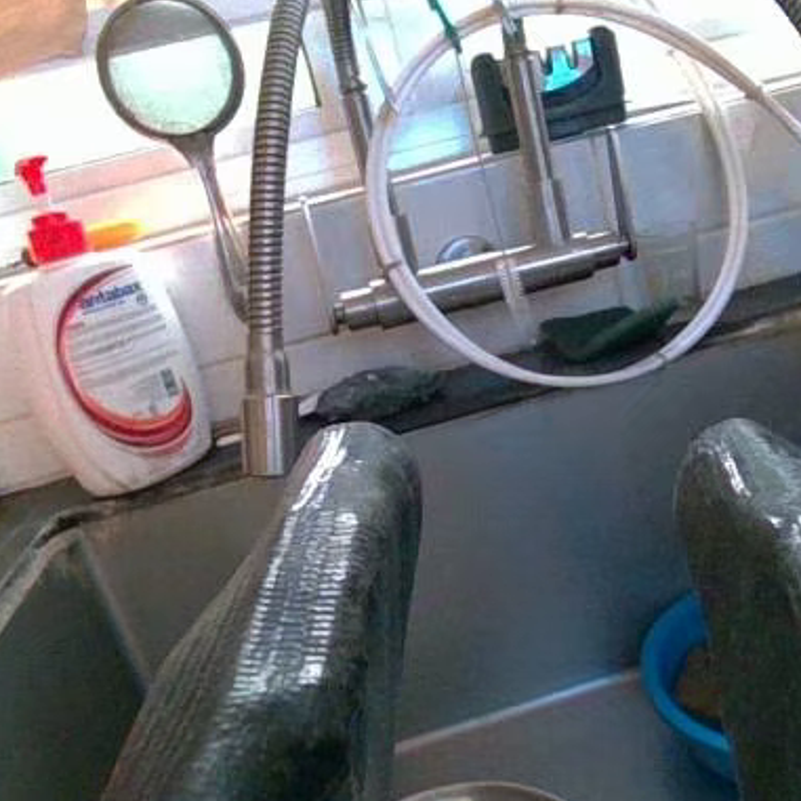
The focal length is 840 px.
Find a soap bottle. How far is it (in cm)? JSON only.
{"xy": [114, 379], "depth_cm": 46.4}
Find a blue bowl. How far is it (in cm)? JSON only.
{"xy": [680, 629], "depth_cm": 52.9}
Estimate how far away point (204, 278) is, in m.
0.514
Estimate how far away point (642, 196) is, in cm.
52.5
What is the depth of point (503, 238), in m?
0.520
